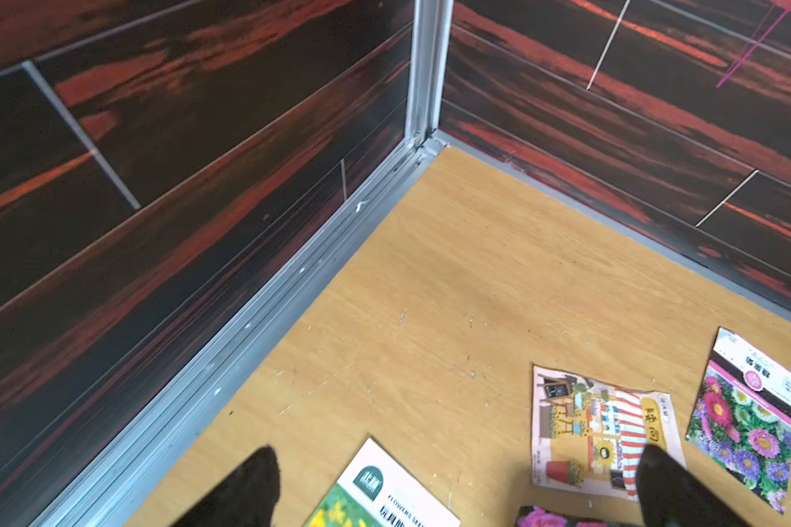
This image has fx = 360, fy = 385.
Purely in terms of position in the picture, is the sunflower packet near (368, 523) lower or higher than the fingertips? The sunflower packet near (368, 523) is lower in the picture.
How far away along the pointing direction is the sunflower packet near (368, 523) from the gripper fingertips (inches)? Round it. Approx. 5 inches.
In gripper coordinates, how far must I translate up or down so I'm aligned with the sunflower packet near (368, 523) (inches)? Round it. Shift 10 inches down.
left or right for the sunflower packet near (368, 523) For the sunflower packet near (368, 523), it's left.
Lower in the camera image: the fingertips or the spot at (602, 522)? The spot at (602, 522) is lower in the camera image.
